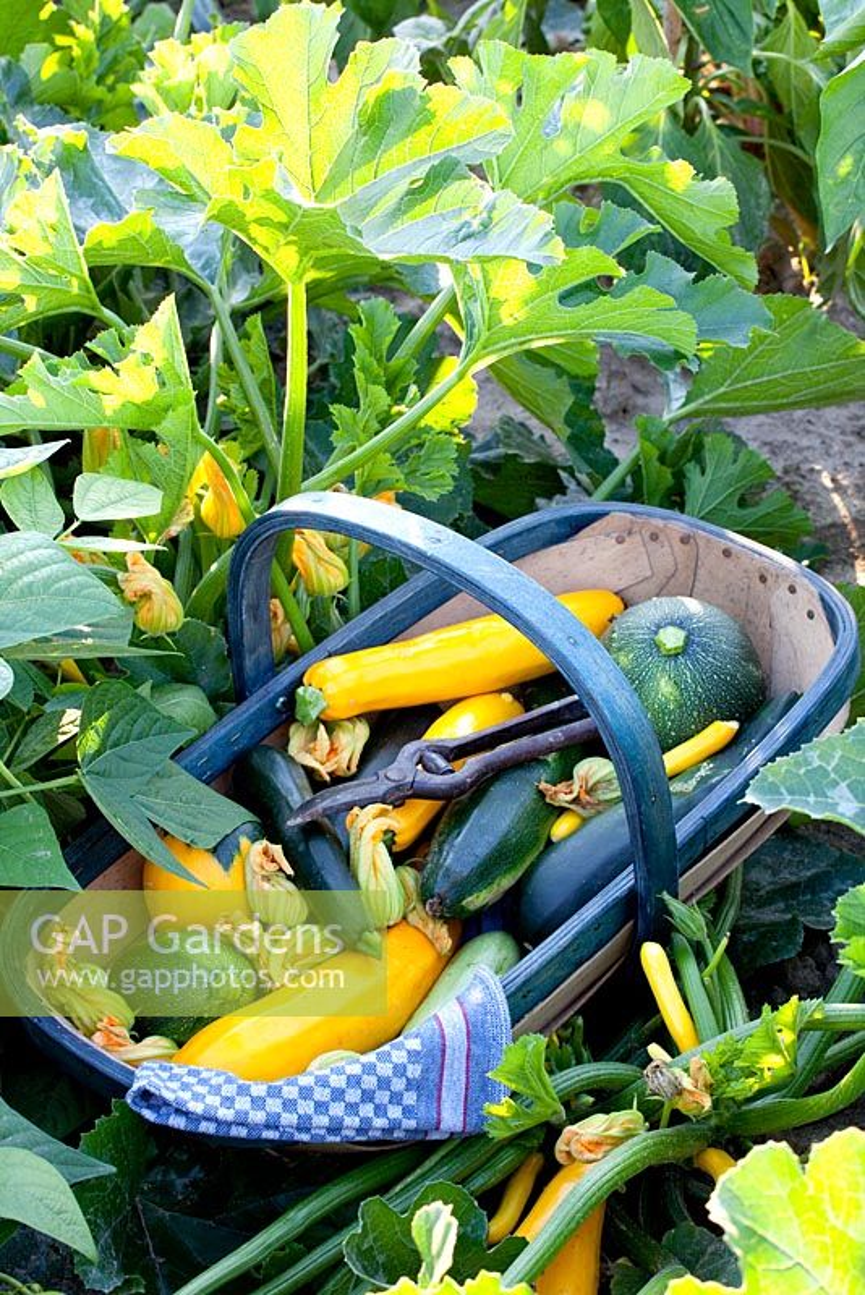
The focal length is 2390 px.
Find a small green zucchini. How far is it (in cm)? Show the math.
Pixel: (491, 837)
Edges: (428, 912), (572, 747)
Size in pixels = √((572 - 428)² + (912 - 747)²) = 219 px
True size ≈ 13.6 cm
Distance from the camera = focal length · true size / size in pixels = 2390 · 13.6 / 219 = 148.4 cm
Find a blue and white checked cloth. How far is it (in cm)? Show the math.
Pixel: (350, 1090)
Edges: (146, 1119), (499, 1057)
Size in pixels = √((499 - 146)² + (1119 - 1057)²) = 358 px
True size ≈ 19.9 cm
Distance from the camera = focal length · true size / size in pixels = 2390 · 19.9 / 358 = 132.9 cm
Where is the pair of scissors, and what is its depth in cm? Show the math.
Pixel: (444, 755)
Edges: (289, 819), (590, 719)
Size in pixels = √((590 - 289)² + (819 - 719)²) = 317 px
True size ≈ 19.9 cm
Distance from the camera = focal length · true size / size in pixels = 2390 · 19.9 / 317 = 150.0 cm
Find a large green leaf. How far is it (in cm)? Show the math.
Pixel: (600, 138)
Edges: (477, 54), (755, 267)
Size in pixels = √((755 - 477)² + (267 - 54)²) = 350 px
True size ≈ 23.1 cm
Distance from the camera = focal length · true size / size in pixels = 2390 · 23.1 / 350 = 157.7 cm
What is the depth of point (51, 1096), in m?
1.476
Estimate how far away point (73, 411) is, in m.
1.444
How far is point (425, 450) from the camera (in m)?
1.643
